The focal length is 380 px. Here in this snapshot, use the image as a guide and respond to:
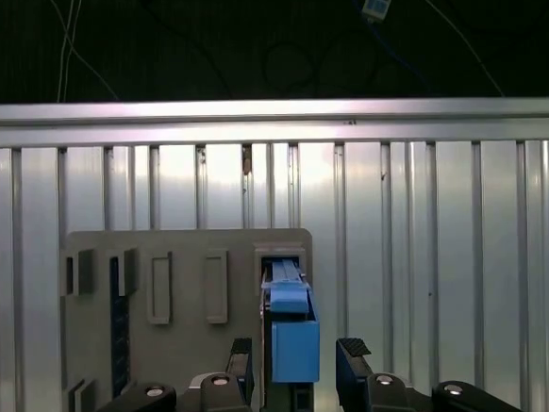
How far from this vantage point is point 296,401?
165mm

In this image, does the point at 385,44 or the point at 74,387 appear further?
the point at 385,44

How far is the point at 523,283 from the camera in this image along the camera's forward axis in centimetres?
32.7

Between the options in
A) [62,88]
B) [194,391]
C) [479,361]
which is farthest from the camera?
[62,88]

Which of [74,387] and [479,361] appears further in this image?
[479,361]

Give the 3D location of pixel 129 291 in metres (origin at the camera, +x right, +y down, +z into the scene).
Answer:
(-0.116, 0.069, 0.299)

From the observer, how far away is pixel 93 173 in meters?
0.32

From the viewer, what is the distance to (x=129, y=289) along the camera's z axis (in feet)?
0.98

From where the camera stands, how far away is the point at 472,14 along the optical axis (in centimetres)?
116.3

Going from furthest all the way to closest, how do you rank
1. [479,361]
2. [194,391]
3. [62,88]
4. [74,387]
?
[62,88]
[479,361]
[74,387]
[194,391]

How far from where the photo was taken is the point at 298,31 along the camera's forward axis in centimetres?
115.0

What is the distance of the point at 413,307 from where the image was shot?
1.065ft

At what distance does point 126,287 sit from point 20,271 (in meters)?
0.11

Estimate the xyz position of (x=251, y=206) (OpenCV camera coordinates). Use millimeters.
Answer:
(-20, 0, 325)

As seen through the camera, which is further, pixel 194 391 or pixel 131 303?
pixel 131 303

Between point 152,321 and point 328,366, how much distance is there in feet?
0.51

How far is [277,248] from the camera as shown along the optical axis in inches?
11.49

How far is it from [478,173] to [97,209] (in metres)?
0.33

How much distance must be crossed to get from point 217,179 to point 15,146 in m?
0.18

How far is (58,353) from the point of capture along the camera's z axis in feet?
1.04

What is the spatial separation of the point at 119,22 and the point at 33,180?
1.04m

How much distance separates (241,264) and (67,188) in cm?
16.5

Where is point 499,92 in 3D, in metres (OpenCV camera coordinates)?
(0.698, -0.351, 1.158)
